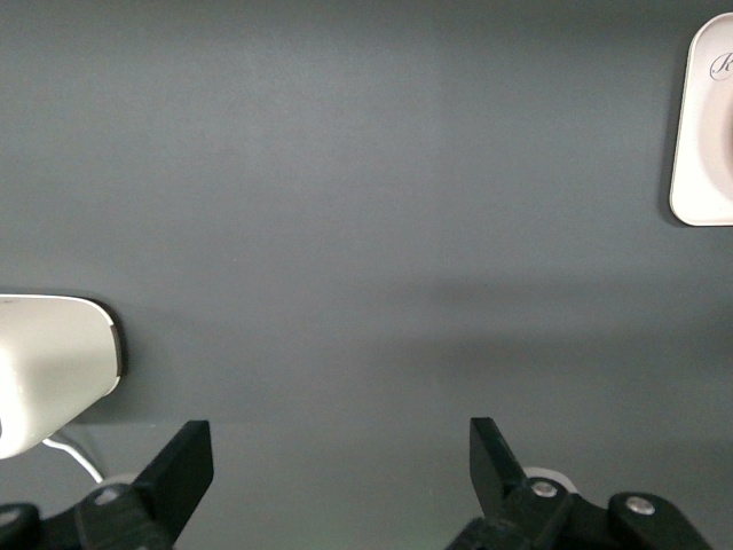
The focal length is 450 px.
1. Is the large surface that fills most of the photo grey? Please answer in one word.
Yes
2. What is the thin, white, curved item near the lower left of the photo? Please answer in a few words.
A cable or cord
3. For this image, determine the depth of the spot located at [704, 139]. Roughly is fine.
Approximately 488 mm.
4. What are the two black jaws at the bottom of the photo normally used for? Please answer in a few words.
Gripping objects
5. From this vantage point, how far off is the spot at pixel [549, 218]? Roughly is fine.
Approximately 520 mm.
